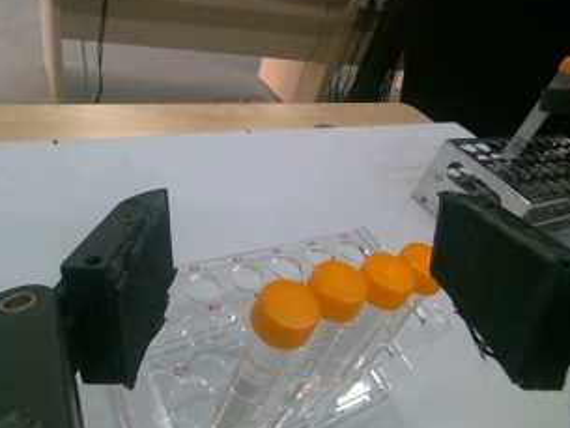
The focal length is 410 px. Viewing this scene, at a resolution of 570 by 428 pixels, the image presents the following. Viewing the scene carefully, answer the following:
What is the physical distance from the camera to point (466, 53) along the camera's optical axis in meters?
1.286

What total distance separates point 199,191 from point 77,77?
4.716ft

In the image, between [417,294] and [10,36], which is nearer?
[417,294]

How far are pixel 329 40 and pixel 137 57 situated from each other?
1.089m

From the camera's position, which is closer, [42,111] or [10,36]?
[42,111]

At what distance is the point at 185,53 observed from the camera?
243.2cm

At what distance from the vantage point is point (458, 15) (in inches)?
50.66

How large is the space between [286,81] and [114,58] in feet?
3.025

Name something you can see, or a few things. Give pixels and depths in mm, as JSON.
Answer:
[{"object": "metal rack", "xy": [520, 174], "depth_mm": 394}, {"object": "tube", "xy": [542, 109], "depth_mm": 420}]

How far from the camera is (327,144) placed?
48.9 cm

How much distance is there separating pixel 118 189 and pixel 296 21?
5.055 ft

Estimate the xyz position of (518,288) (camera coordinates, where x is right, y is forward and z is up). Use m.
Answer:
(0.043, 0.077, -0.014)

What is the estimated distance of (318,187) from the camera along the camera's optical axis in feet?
1.357

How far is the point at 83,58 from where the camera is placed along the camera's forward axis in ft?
4.599

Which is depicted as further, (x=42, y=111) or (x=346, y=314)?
(x=42, y=111)

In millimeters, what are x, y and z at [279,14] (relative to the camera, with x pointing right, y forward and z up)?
(-23, 1593, 789)

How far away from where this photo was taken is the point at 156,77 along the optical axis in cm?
205.9

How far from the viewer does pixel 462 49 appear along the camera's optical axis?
129.8cm
